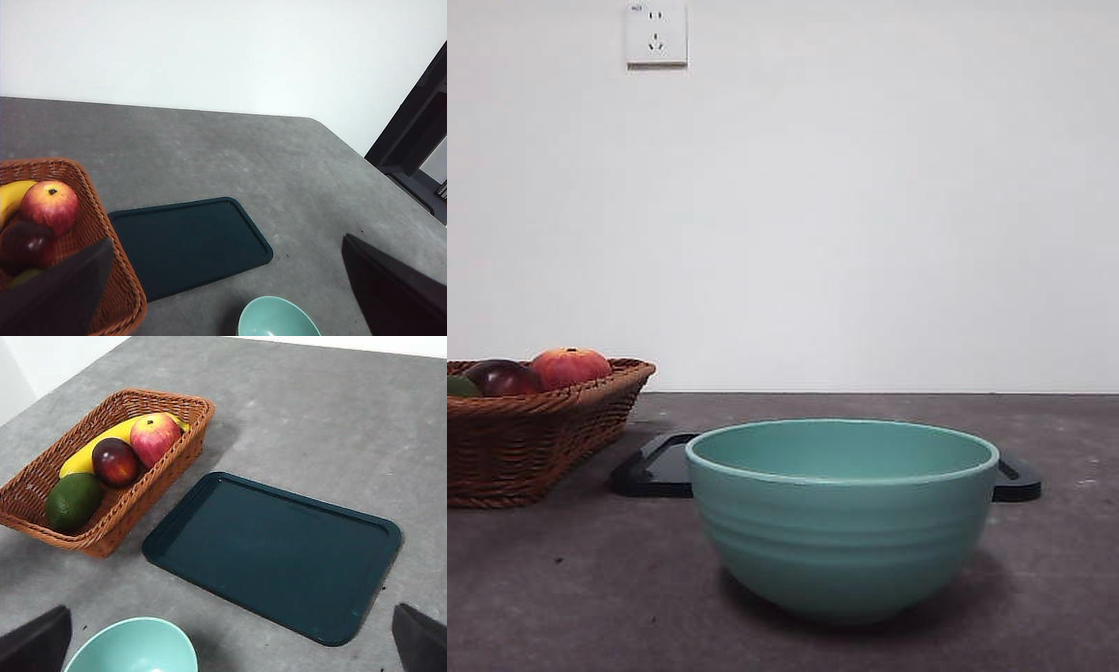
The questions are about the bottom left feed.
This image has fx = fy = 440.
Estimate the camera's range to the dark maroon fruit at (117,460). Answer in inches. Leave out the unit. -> 22.7
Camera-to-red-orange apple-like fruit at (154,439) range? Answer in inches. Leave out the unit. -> 22.6
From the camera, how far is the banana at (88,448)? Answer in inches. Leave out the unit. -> 24.6
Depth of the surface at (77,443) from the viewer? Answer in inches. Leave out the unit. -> 25.6
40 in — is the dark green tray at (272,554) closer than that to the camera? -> Yes
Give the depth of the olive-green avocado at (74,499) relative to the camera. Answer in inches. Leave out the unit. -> 21.5
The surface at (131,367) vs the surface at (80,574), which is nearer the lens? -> surface at (80,574)
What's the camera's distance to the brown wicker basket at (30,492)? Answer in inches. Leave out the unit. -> 23.6
